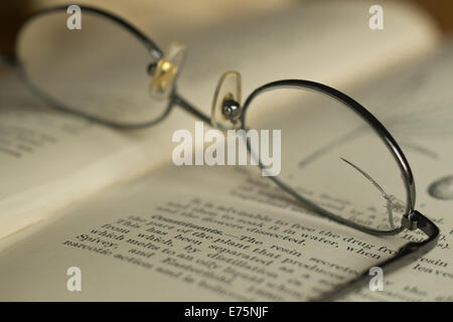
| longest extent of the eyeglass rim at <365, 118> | 1.8 inches |
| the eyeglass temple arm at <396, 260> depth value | 8.3 inches |
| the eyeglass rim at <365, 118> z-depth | 8.7 inches |
